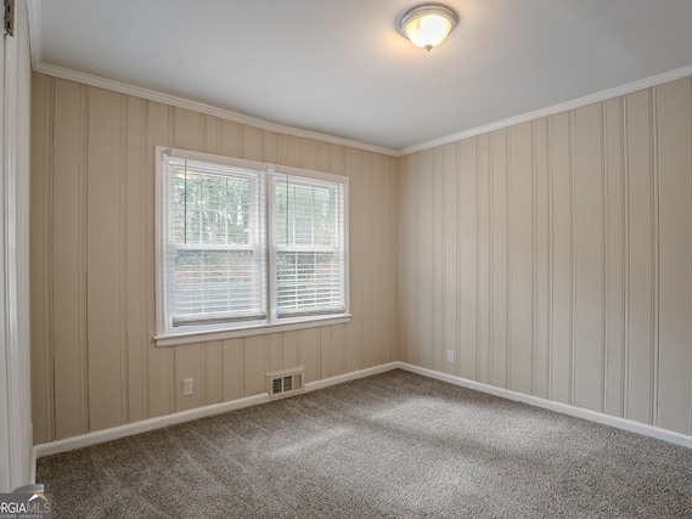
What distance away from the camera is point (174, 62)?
2.61 metres

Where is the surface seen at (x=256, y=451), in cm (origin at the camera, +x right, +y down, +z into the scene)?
(-59, 127, 267)

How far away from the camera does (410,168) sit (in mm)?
4525

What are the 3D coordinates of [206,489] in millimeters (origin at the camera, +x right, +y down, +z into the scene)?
(-770, 1271, 2237)

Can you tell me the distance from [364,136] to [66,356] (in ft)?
10.3

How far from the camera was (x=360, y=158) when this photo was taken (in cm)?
436

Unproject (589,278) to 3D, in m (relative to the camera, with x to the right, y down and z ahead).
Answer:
(1.93, 0.15, 3.06)

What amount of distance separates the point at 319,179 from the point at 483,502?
9.86ft

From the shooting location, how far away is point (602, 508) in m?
1.97

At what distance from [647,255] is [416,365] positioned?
2.50 meters

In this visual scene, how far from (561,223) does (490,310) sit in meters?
1.02

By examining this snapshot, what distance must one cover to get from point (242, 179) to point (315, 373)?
6.48ft

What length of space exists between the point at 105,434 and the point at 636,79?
4479 millimetres

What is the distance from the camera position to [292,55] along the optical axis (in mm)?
2492

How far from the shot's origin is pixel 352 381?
4.18m

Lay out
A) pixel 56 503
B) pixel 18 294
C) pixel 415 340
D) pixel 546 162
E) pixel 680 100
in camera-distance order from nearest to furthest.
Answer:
pixel 18 294 < pixel 56 503 < pixel 680 100 < pixel 546 162 < pixel 415 340

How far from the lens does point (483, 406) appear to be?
340cm

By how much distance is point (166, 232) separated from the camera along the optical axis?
3113 millimetres

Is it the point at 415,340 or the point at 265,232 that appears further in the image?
the point at 415,340

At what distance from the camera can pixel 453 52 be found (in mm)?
2408

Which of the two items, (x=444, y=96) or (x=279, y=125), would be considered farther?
(x=279, y=125)

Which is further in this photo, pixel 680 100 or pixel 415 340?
pixel 415 340

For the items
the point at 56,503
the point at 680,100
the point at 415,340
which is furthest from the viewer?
the point at 415,340
